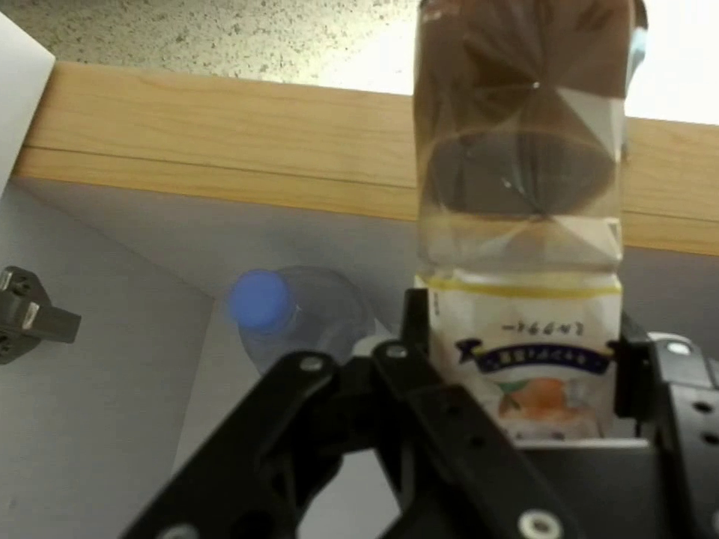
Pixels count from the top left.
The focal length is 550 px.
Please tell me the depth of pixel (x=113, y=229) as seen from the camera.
About 13.9 in from the camera.

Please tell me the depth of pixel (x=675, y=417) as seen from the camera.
About 3.5 in from the camera.

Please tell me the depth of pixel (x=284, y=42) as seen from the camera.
About 24.8 in from the camera.

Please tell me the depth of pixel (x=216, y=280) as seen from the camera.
About 18.0 in from the camera.

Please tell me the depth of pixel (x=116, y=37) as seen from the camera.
About 26.0 in from the camera.

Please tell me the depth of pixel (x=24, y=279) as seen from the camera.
About 12.1 in from the camera.

